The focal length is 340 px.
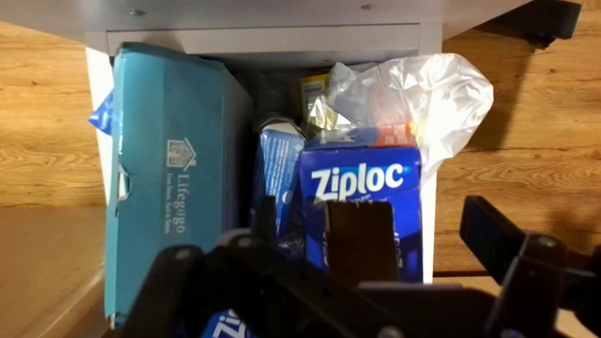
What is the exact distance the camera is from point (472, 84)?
20.7cm

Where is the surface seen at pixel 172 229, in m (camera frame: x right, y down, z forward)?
(-0.092, 0.042, 0.242)

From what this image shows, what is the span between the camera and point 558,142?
3.012 ft

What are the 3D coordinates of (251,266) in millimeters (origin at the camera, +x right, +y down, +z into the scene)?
(-15, 29, 102)

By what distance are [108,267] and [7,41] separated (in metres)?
0.811

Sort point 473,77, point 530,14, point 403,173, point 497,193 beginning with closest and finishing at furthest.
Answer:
point 403,173 < point 473,77 < point 530,14 < point 497,193

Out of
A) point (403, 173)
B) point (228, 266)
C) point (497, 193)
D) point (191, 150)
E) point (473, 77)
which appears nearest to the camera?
point (228, 266)

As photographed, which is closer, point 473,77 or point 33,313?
point 473,77

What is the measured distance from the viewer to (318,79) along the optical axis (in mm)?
349

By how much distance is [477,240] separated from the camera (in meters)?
0.145

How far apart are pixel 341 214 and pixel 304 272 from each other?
0.086 metres

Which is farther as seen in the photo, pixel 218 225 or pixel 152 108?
pixel 218 225

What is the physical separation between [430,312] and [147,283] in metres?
0.076

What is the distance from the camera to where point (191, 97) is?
0.247 meters

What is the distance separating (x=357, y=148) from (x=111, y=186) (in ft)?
0.541

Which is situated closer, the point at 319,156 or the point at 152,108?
the point at 319,156

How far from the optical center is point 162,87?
0.233 metres

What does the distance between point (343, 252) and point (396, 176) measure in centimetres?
4.9

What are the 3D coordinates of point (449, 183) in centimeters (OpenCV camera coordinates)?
(39.6, 3.7, 93.6)

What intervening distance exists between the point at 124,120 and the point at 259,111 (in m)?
0.178

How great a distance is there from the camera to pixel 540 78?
878 millimetres

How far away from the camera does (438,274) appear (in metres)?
0.993

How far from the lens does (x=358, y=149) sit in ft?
0.560
